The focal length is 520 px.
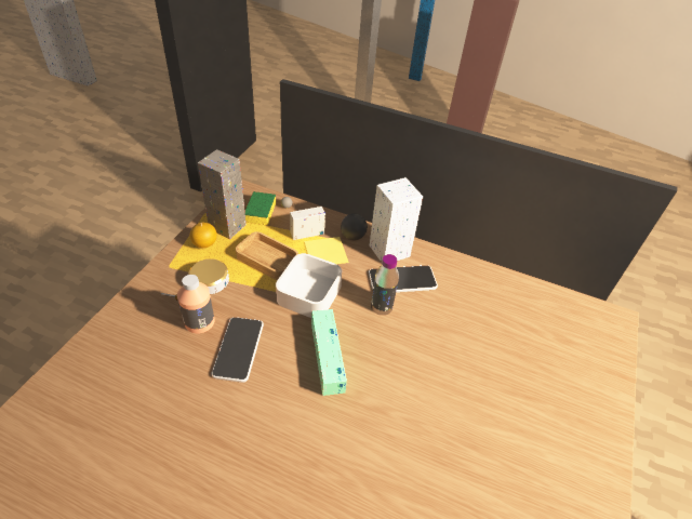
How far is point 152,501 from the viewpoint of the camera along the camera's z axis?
0.836 m

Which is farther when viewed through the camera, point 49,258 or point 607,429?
point 49,258

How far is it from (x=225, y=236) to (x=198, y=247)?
75mm

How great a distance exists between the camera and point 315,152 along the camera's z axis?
5.394ft

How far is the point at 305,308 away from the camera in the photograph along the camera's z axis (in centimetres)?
110.4

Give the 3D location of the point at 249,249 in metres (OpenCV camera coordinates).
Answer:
(-0.234, -0.025, 1.250)

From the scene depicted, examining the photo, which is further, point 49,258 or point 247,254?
point 49,258

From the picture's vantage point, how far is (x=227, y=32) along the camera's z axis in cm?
261.9

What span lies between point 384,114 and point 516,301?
2.087 ft

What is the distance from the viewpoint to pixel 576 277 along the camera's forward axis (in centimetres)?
154.1

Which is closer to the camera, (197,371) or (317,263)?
(197,371)

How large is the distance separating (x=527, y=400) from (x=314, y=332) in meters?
0.441

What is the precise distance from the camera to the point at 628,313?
1185 millimetres

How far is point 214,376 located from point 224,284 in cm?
23.0

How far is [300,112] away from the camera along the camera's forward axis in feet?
5.144

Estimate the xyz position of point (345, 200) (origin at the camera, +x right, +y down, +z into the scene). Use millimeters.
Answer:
(-2, -197, 1722)

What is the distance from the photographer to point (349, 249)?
1276 mm
